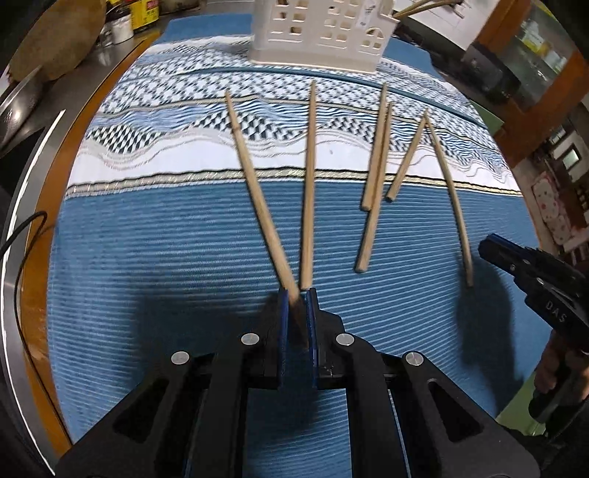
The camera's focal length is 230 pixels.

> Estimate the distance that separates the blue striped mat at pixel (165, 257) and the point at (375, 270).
About 14.2 centimeters.
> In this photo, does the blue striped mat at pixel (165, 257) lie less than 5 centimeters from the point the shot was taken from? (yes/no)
No.
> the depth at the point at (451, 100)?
About 31.5 centimeters.
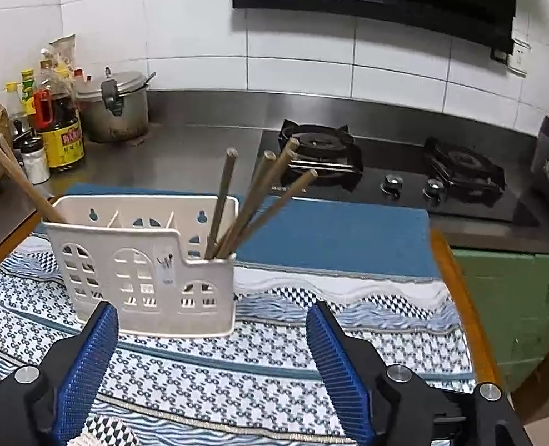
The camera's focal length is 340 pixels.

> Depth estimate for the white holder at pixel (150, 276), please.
About 30.8 centimeters.
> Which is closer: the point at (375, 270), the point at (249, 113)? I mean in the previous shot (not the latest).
The point at (375, 270).
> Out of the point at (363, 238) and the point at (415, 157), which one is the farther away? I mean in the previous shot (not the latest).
The point at (415, 157).
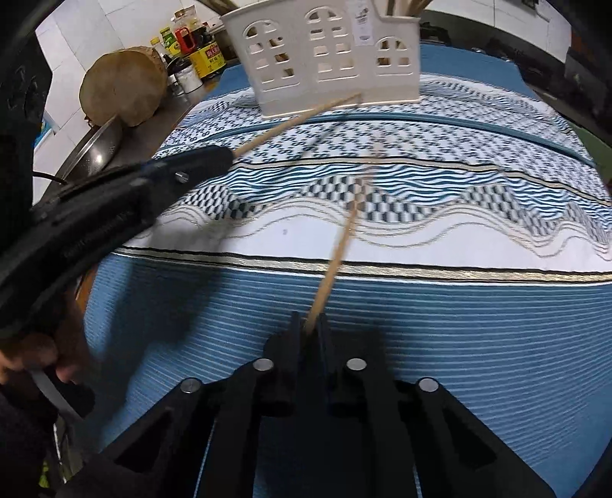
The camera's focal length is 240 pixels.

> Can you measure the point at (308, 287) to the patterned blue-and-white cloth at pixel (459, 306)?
About 9.4 centimeters.
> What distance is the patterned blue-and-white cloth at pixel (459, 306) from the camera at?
About 11.6 centimeters.
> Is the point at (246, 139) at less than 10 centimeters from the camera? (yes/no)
No.
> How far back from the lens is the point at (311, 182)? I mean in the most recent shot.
About 18.1 centimeters.
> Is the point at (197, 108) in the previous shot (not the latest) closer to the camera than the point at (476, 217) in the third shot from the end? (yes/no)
No.
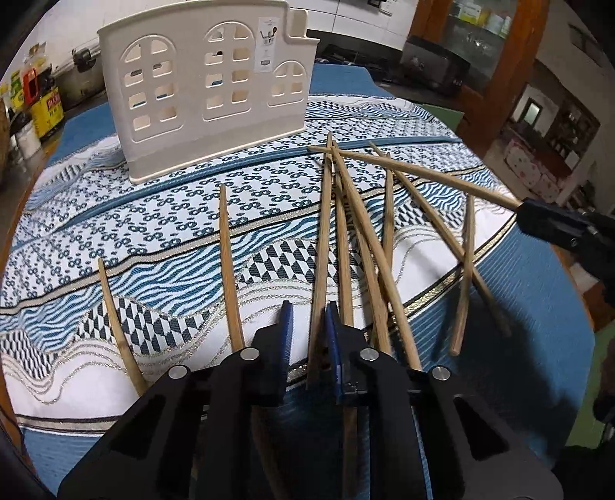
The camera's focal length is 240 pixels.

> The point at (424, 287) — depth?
About 15.3 centimeters.
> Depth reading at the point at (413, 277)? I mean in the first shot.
About 15.7 centimeters.
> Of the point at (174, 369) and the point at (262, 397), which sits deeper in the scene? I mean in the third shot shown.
The point at (174, 369).
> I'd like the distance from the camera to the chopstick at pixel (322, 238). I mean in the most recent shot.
About 15.9 centimeters.
